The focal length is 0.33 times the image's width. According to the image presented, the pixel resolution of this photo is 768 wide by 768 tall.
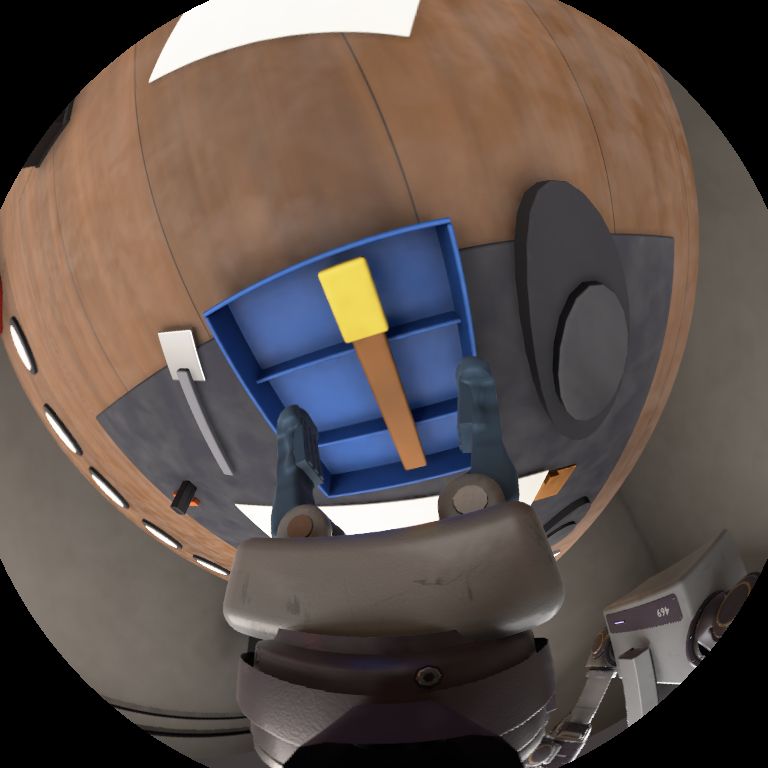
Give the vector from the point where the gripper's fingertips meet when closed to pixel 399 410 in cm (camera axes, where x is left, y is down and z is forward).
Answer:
(-1.1, 0.9, 3.5)

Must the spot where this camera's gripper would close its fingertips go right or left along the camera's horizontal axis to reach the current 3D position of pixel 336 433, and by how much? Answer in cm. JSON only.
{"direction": "left", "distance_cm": 3.5}

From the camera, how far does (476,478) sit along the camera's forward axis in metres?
0.06

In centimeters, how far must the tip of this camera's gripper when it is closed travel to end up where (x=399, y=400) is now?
3.2

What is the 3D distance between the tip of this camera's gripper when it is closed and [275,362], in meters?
0.09

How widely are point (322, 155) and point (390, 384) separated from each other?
14.1 cm

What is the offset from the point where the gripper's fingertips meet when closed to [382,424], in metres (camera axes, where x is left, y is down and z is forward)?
(0.000, 0.022, 0.060)

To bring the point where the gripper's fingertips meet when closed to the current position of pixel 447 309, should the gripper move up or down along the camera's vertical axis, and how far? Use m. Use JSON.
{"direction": "up", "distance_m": 0.052}

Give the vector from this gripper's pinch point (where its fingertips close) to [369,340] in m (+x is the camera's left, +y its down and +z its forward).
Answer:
(0.006, -0.030, 0.008)

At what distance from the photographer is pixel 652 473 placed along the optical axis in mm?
1263

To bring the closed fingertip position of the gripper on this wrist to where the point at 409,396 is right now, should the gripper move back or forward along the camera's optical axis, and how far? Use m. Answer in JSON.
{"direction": "forward", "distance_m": 0.058}

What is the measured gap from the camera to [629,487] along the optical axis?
62.84 inches

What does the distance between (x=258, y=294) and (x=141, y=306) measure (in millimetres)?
122

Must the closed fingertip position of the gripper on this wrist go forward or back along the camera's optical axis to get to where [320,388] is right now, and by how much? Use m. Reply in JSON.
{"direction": "forward", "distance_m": 0.051}

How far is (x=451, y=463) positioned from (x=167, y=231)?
0.28 m

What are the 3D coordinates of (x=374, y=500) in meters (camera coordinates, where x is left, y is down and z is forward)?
(0.011, 0.129, 0.262)

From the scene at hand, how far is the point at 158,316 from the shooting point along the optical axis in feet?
0.46

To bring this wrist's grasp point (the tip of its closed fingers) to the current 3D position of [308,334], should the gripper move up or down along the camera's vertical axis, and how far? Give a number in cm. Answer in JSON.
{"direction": "up", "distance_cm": 3.8}

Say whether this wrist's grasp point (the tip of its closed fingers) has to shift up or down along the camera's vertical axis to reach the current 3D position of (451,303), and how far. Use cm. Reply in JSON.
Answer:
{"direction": "up", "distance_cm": 5.6}

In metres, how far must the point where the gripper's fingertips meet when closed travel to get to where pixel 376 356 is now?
0.03
